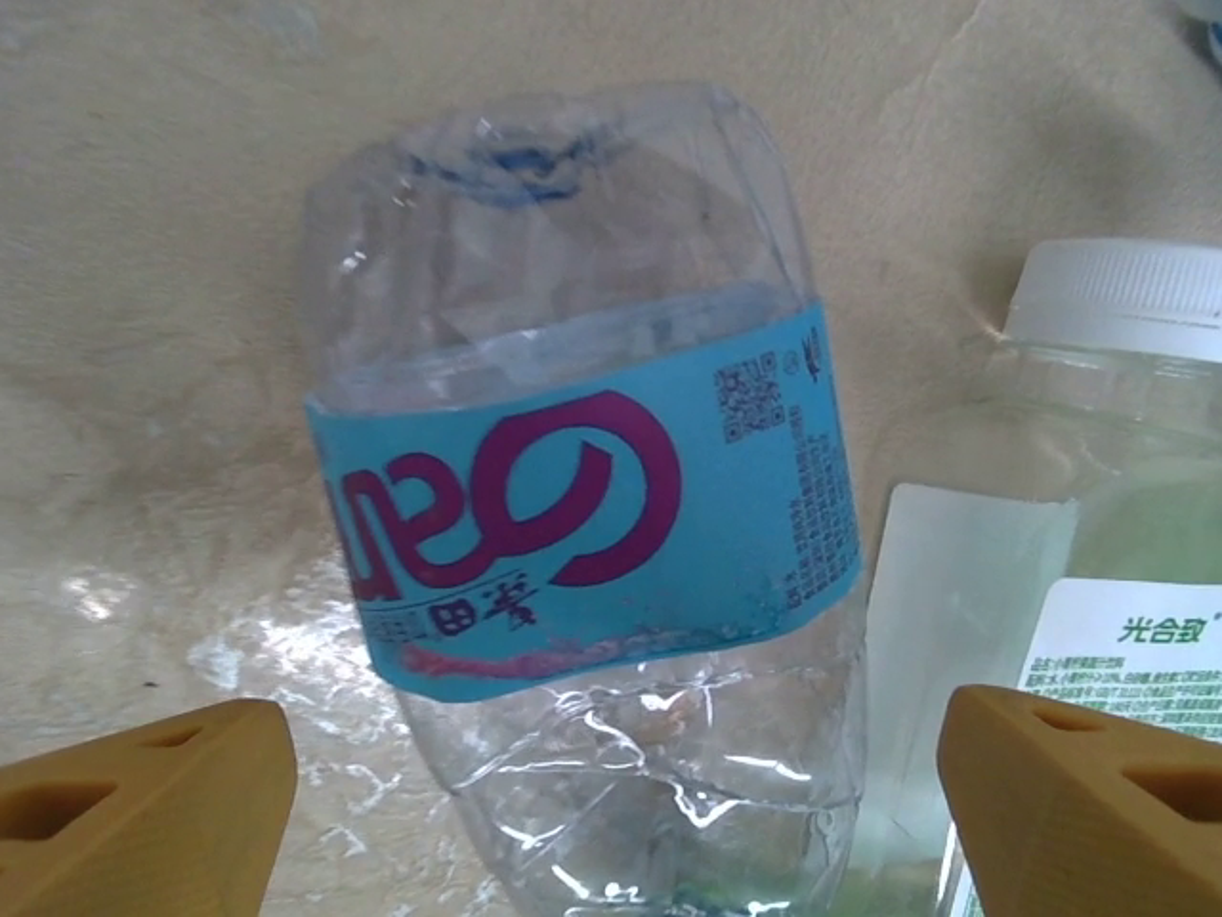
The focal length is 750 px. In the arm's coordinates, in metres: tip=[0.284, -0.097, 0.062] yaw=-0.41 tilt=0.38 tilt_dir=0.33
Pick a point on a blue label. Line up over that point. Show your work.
Blue label: pixel (652, 511)
Where the gripper would land: (604, 715)
Gap right in the picture ≈ 0.002 m
Gap up in the picture ≈ 0.030 m
Picture right, in the arm's axes = (cos(yaw), sin(yaw)) = (cos(-0.41), sin(-0.41)) = (0.917, -0.399)
Picture up, in the arm's axes = (-sin(yaw), cos(yaw)) = (0.399, 0.917)
Move = gap right * picture right + gap up * picture up = 0.002 * (0.917, -0.399) + 0.030 * (0.399, 0.917) = (0.014, 0.027) m
New position = tip + move = (0.284, -0.097) + (0.014, 0.027) = (0.298, -0.070) m
Length of the move = sqrt(0.014^2 + 0.027^2) = 0.030 m
Lined up already (within 0.02 m)? 0.030 >= 0.02, so no
